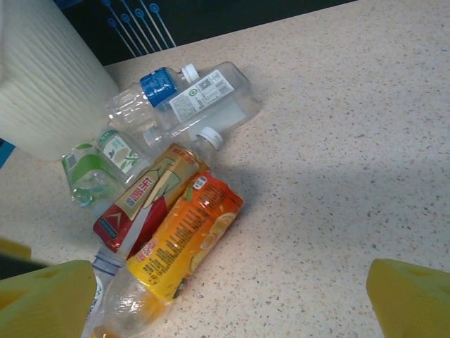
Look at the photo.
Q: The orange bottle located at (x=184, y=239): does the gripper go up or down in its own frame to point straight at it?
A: down
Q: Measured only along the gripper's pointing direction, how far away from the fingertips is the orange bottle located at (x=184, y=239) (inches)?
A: 5.4 inches
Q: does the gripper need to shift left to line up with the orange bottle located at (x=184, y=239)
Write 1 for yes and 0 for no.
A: 1
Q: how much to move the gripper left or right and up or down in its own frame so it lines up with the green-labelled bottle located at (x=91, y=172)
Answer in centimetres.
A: 18.4 centimetres left, then 9.3 centimetres down
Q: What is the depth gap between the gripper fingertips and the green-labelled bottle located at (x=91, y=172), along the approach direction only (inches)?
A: 10.3 inches
